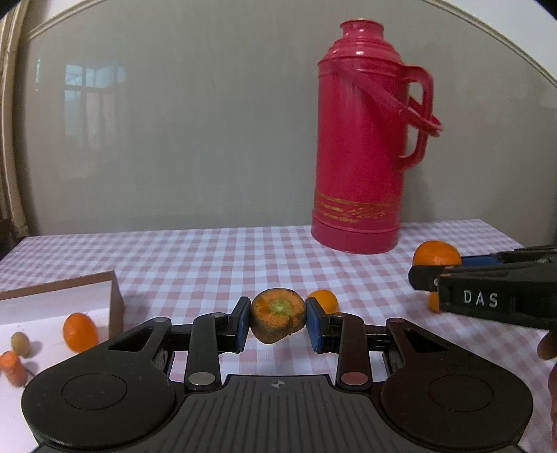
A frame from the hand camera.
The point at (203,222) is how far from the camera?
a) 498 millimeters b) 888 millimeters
a
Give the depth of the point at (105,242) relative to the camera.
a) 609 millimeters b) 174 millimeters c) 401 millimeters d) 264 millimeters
c
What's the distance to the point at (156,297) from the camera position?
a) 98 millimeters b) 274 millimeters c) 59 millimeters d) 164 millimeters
b
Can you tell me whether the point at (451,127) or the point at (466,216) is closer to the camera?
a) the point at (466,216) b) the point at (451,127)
b
